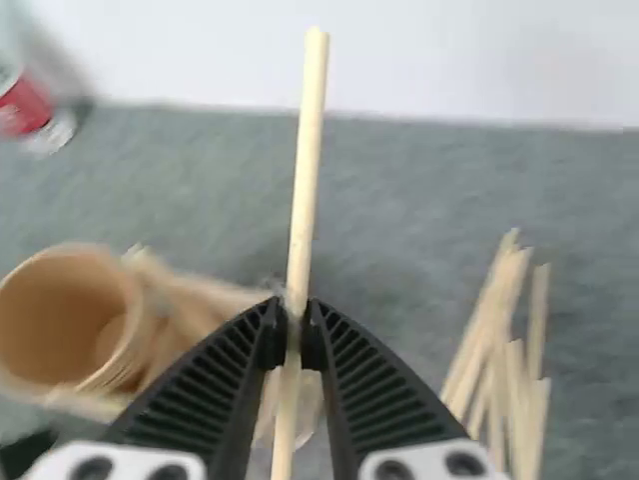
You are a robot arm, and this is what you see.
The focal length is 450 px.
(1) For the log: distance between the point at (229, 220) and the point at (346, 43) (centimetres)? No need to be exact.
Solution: 20
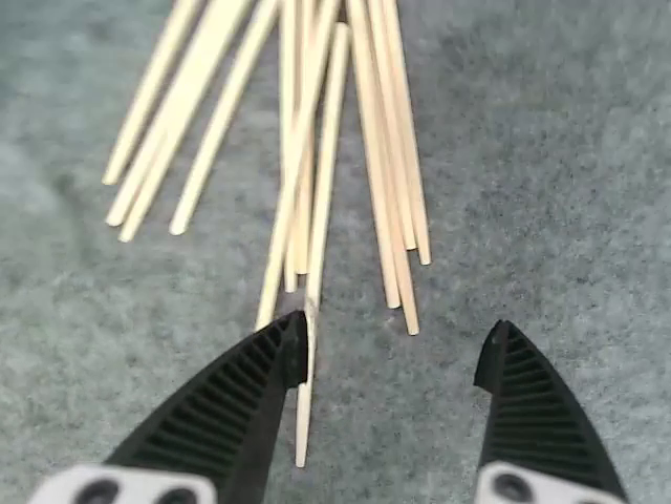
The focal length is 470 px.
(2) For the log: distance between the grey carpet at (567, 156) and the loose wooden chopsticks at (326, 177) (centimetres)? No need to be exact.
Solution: 10
